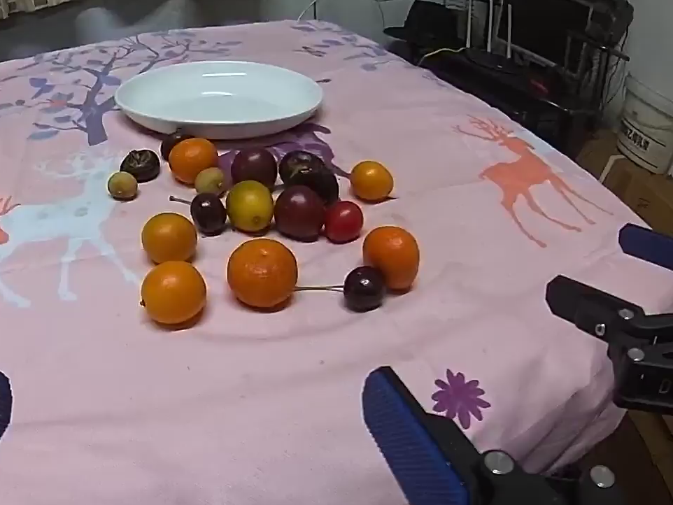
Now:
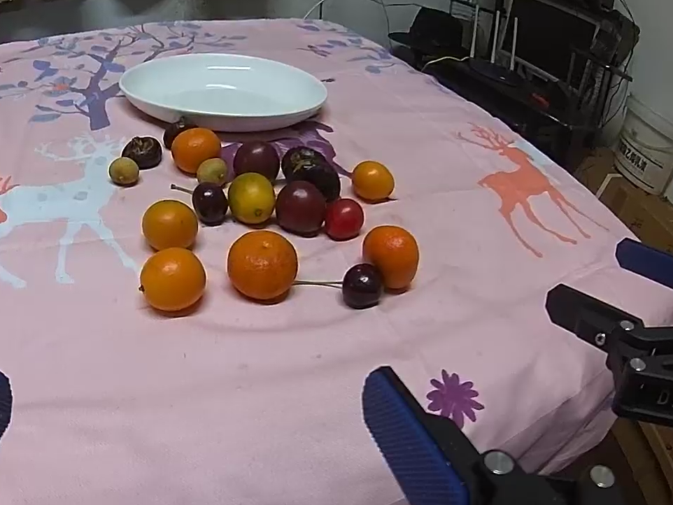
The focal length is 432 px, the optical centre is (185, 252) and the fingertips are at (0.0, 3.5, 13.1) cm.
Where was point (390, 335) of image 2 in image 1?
[394, 336]
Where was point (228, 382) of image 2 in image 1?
[232, 392]
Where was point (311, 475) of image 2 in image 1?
[318, 482]
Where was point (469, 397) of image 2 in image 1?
[475, 396]
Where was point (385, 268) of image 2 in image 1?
[386, 269]
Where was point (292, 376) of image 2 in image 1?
[296, 383]
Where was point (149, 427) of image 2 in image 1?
[156, 441]
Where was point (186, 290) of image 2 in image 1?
[186, 302]
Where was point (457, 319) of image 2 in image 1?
[461, 316]
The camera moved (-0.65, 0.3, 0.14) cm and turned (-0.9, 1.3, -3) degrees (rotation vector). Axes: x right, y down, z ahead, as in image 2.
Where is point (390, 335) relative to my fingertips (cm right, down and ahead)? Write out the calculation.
Same point in image 1: (394, 336)
Lens distortion: noticeable, but triangulation still works here
With the camera's turn undone = (394, 336) rotated by (0.9, -1.3, 3) degrees = (377, 339)
Disparity in x = 377 - 390 = -13 px
Pixels from centre = 377 - 185 = 192 px
Depth = (focal length * move right - pixels from centre * move ahead) / disparity = (432 * (-0.65) - 192 * 0.14) / (-13) = (-280.8 - 26.88) / (-13) = -307.68 / (-13) = 23.7 cm
Right of the camera ~ 12.4 cm
Down from the camera ~ 5.0 cm
Offset = (right, down, depth) - fingertips = (12.4, 5.0, 23.7) - (0.0, 3.5, 13.1) = (12.4, 1.5, 10.6) cm
Is that point where the fingertips would close? no
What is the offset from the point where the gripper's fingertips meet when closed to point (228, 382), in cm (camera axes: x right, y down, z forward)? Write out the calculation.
Same point in image 1: (232, 392)
Lens distortion: small
With the camera's turn undone = (232, 392) rotated by (0.9, -1.3, 3) degrees = (215, 386)
Disparity in x = 215 - 228 = -13 px
Pixels from centre = 215 - 185 = 30 px
Depth = (focal length * move right - pixels from centre * move ahead) / disparity = (432 * (-0.65) - 30 * 0.14) / (-13) = (-280.8 - 4.2) / (-13) = -285 / (-13) = 21.9 cm
Right of the camera ~ 2.2 cm
Down from the camera ~ 6.8 cm
Offset = (right, down, depth) - fingertips = (2.2, 6.8, 21.9) - (0.0, 3.5, 13.1) = (2.2, 3.3, 8.8) cm
Is that point where the fingertips would close? no
